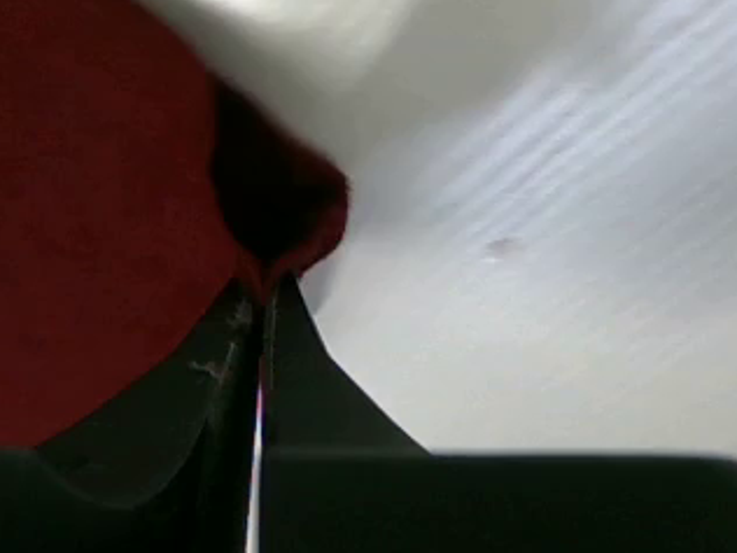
| camera proximity the spot at (392,493) vs the spot at (82,8) | The spot at (392,493) |
| Distance (the spot at (192,227), the spot at (392,493)) | 5.2 in |
| closer: the spot at (136,8) or the spot at (192,227) | The spot at (136,8) |
| depth to the spot at (686,404) | 6.8 in |
| Distance (the spot at (141,383), the spot at (565,5)) | 3.0 in |
| the spot at (141,383) camera range | 3.9 in |
| depth at the spot at (565,5) | 4.9 in |
